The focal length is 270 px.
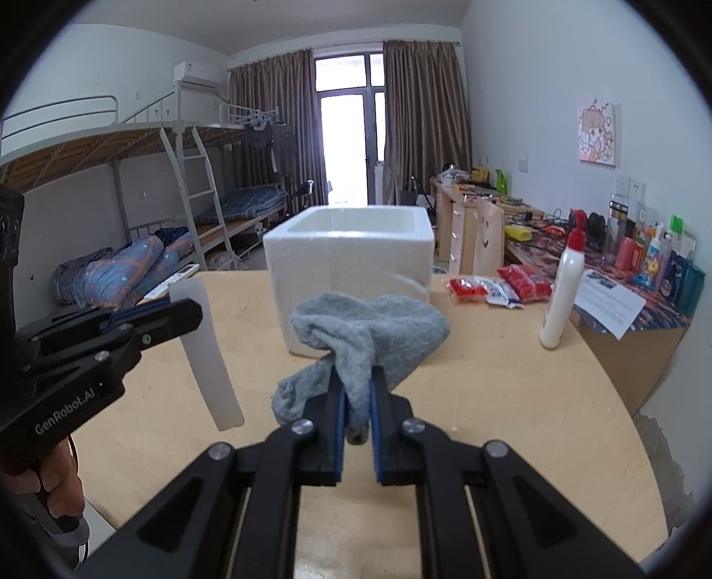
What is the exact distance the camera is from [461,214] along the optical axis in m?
1.537

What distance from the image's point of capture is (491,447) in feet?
0.209

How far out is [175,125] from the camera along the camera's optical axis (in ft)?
4.292

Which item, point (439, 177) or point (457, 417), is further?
point (439, 177)

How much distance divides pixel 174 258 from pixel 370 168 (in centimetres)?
281.7

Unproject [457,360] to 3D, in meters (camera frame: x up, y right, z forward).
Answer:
(-0.074, 0.128, 0.325)

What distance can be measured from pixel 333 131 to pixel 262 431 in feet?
12.803

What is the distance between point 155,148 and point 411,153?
2.960 metres

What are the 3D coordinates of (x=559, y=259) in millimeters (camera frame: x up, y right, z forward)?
(127, 592, 626)

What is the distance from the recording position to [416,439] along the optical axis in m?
0.071

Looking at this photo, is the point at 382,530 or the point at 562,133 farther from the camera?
the point at 562,133

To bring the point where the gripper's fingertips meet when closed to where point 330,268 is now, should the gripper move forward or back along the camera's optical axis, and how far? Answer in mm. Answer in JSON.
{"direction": "forward", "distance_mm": 143}

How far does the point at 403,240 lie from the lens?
24.6 centimetres

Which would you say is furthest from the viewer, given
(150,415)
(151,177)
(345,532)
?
(151,177)

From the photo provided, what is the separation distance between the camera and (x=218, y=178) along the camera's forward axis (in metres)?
3.230

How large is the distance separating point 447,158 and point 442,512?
12.180ft

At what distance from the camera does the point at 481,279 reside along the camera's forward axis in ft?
1.669

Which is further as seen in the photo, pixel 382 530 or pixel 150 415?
pixel 150 415

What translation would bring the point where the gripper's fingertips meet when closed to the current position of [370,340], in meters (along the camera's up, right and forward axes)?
(0.020, 0.005, -0.013)

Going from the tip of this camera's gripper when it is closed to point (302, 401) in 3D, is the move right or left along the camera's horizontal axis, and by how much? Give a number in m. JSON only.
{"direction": "left", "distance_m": 0.027}

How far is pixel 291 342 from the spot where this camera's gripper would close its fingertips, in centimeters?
22.3

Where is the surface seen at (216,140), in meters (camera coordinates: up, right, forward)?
(1.920, -1.649, 2.486)

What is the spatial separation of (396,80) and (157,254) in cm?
331.6

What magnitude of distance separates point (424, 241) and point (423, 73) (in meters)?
3.713

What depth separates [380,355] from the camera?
122mm

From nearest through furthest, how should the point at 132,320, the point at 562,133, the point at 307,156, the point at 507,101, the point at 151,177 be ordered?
the point at 132,320
the point at 562,133
the point at 507,101
the point at 151,177
the point at 307,156

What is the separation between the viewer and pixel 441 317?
0.136 metres
